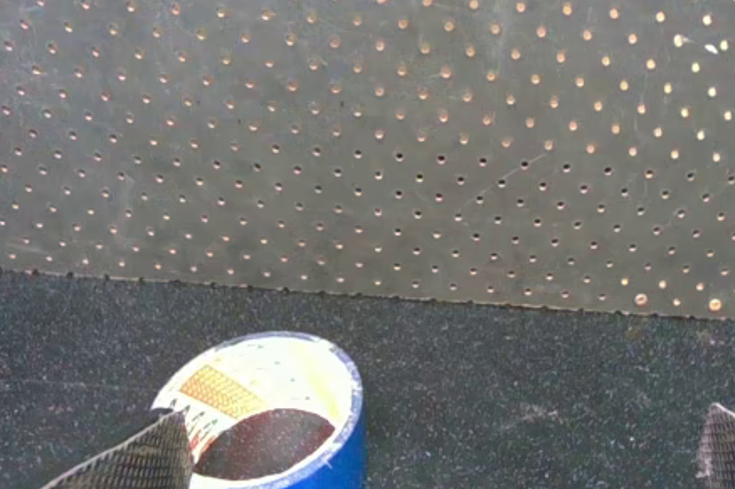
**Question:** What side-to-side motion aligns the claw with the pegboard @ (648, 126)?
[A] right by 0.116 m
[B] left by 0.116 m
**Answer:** A

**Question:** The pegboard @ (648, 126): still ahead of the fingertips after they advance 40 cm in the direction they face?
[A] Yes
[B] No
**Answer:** B

